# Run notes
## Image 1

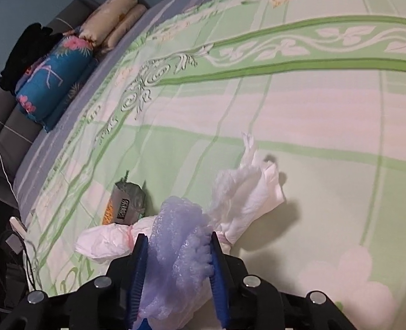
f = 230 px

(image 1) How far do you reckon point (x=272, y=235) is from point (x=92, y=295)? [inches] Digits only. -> 5.1
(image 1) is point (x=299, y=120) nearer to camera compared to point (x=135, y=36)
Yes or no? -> yes
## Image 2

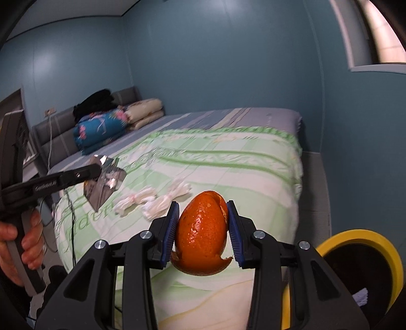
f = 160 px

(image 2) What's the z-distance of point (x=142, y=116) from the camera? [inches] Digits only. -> 72.0
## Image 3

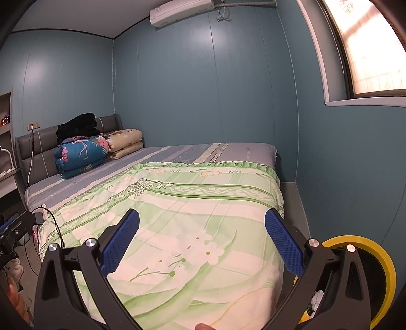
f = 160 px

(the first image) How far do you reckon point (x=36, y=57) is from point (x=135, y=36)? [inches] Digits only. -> 26.8
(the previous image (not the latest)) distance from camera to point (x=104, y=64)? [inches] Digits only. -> 67.4
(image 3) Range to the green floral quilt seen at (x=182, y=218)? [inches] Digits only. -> 18.6
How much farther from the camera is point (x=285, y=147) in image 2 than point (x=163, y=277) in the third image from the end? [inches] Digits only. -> 17.7
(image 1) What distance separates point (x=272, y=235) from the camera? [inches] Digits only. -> 6.1
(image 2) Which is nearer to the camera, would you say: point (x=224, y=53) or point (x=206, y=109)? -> point (x=224, y=53)
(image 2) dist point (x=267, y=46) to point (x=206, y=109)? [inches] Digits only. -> 41.4
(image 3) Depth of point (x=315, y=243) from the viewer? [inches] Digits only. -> 2.4
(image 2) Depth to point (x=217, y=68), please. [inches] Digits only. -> 59.0
